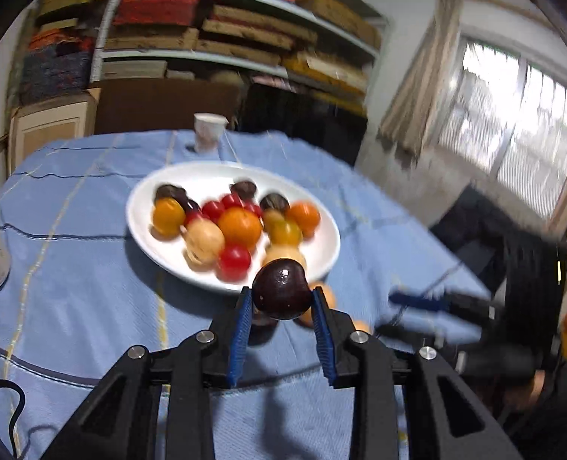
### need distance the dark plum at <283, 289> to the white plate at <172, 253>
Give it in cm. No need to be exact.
15 centimetres

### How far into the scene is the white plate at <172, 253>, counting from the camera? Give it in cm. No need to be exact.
21 centimetres

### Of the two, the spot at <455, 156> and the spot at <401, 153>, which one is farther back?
the spot at <401, 153>

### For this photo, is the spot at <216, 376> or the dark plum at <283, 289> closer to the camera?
the spot at <216, 376>

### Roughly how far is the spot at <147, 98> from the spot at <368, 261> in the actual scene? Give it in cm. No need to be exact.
131 centimetres

